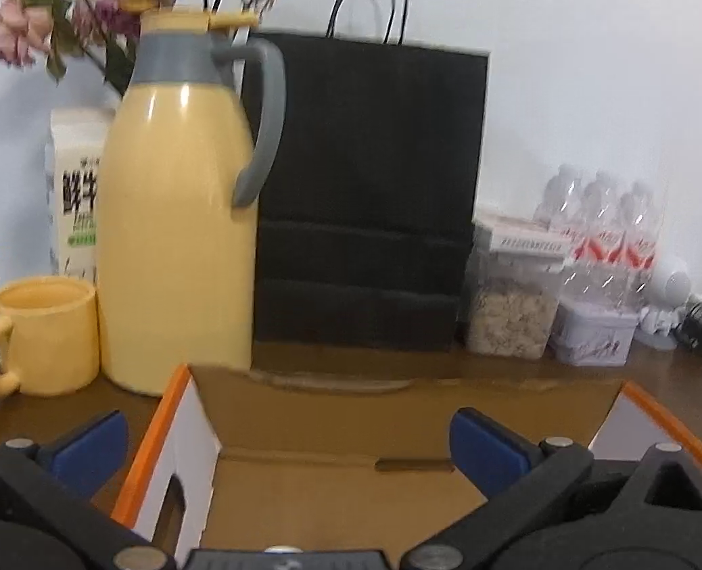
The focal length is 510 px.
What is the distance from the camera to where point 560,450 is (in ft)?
0.309

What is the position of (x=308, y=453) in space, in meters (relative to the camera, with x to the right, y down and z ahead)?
(-0.028, 0.115, 0.332)

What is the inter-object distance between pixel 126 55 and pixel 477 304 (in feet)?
1.504

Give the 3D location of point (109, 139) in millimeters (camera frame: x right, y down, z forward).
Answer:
(-187, -115, 352)

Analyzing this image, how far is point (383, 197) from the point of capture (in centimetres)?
51.2

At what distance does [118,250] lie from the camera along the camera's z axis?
36.3 cm

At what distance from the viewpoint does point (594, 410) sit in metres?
0.352

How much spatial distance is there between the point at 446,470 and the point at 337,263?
25.5 centimetres

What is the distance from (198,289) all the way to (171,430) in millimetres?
153

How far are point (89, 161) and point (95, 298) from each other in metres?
0.134

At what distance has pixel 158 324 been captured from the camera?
37.4 cm

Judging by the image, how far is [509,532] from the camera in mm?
68

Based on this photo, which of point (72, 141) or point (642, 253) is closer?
point (72, 141)

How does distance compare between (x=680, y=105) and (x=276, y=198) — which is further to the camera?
(x=680, y=105)

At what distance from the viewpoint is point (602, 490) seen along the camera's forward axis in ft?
0.277

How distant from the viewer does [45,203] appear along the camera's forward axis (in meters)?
0.585

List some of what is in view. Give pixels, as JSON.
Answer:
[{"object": "small white disc", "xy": [281, 550]}]

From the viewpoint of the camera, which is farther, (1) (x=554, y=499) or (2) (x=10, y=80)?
(2) (x=10, y=80)
